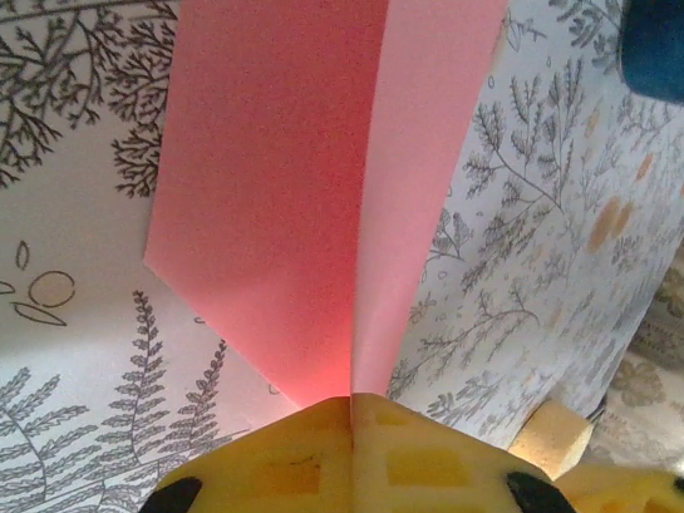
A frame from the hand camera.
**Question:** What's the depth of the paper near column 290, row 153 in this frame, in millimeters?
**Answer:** Around 80 mm.

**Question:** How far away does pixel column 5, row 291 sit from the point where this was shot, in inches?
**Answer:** I'd estimate 3.2 in.

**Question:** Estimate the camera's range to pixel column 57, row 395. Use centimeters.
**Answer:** 9.6 cm from the camera.

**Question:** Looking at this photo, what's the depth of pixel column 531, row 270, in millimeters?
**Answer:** Maybe 253 mm.

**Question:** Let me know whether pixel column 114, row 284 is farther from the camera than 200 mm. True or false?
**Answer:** False

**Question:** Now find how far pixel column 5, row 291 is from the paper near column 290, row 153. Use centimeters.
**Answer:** roughly 5.3 cm

